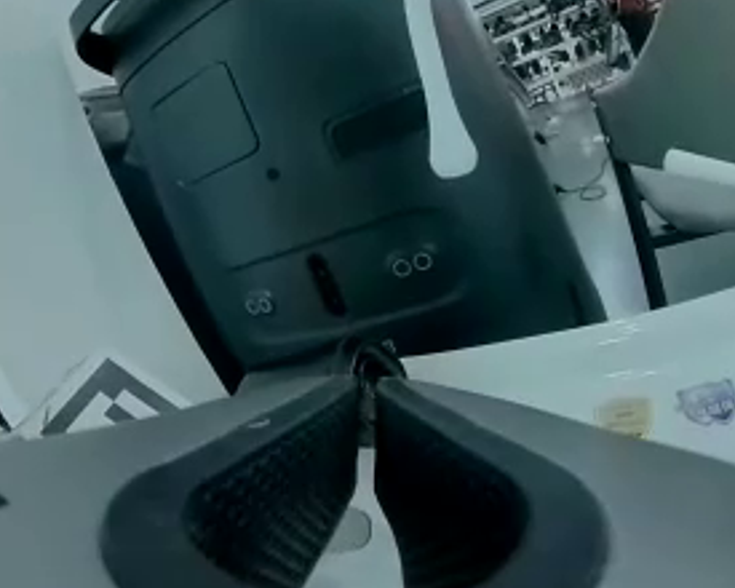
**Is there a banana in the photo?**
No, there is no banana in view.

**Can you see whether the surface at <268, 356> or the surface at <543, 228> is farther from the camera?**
surface at <268, 356>

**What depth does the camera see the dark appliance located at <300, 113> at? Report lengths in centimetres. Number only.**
41.7

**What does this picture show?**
A gripper's two ridged dark fingers reach toward a large dark appliance-like object with small ring-shaped markings, standing on a pale surface.

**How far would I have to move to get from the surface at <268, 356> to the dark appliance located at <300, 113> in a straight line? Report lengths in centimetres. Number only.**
36.6

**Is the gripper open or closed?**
The gripper is nearly closed, with only a narrow gap between its fingertips.

